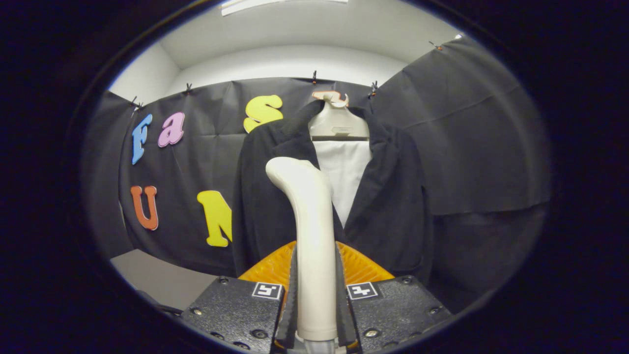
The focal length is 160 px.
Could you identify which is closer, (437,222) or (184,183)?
(437,222)

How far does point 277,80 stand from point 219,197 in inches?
29.36

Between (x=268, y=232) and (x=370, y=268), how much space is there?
7.93 inches

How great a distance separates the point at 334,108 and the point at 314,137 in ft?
0.333

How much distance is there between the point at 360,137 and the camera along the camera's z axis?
313 mm

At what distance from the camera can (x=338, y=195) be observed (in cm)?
27.2

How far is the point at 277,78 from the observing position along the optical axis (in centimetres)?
67.8

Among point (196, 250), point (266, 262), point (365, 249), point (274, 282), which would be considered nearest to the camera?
point (274, 282)

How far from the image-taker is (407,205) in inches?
10.67

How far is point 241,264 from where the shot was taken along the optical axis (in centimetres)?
25.3

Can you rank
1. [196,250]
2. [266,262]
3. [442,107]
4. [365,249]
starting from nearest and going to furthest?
[266,262] < [365,249] < [442,107] < [196,250]

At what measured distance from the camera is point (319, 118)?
1.029ft

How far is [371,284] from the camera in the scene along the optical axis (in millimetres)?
62

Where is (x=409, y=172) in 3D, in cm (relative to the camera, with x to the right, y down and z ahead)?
(18.4, -1.4, 28.7)

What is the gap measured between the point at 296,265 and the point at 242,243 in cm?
23.3

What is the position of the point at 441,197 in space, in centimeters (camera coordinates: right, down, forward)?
(42.5, 7.7, 42.2)

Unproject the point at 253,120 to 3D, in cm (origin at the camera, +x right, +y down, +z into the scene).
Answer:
(-30.0, -30.6, 63.4)

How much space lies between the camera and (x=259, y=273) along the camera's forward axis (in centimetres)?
8.0

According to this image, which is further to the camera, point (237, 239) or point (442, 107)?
point (442, 107)

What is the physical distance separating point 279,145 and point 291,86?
0.656m

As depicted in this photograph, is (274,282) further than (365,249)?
No

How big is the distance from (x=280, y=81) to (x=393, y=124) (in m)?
0.635

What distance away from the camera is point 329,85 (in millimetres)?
744
